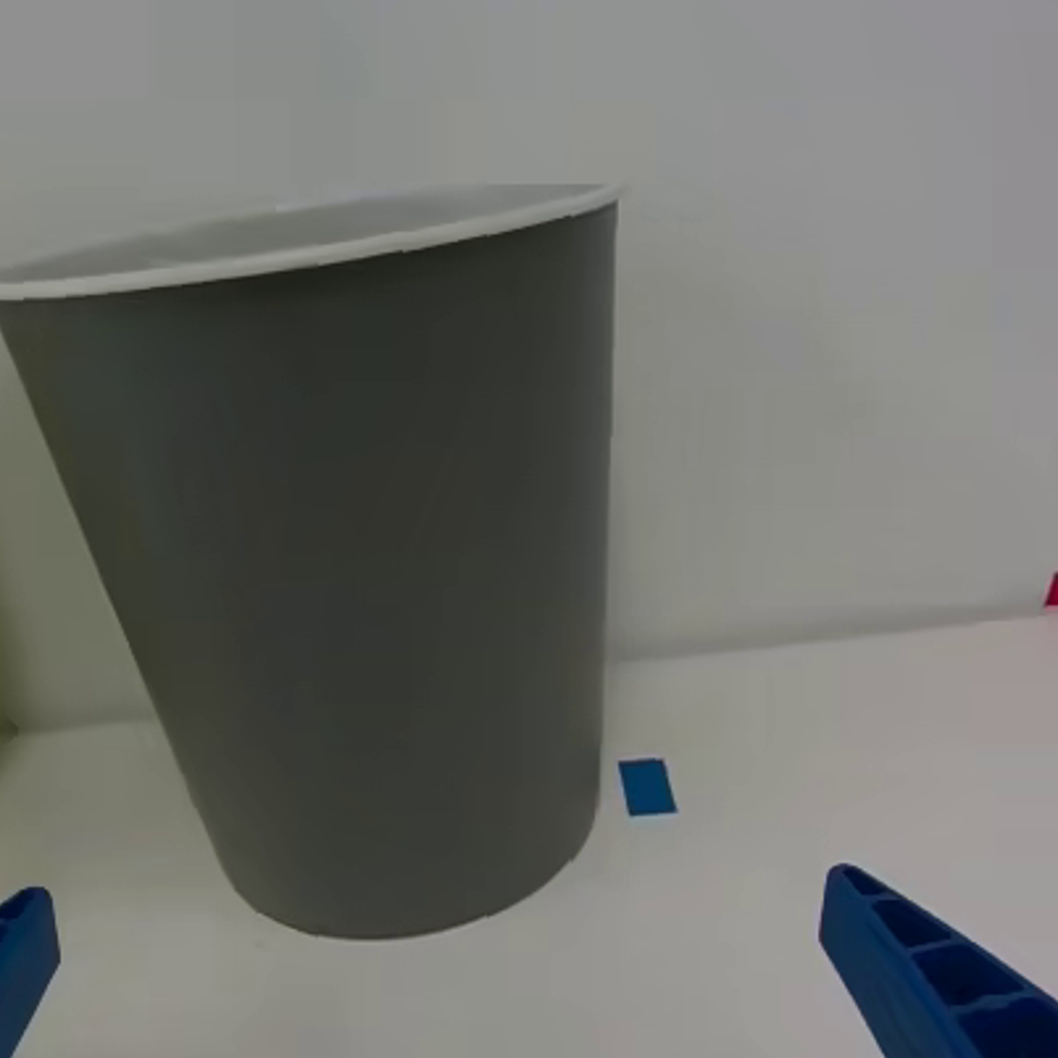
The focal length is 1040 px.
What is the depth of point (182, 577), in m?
0.302
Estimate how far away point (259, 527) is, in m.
0.285
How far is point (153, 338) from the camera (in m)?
0.259
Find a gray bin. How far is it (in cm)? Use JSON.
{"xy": [353, 532], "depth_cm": 28.7}
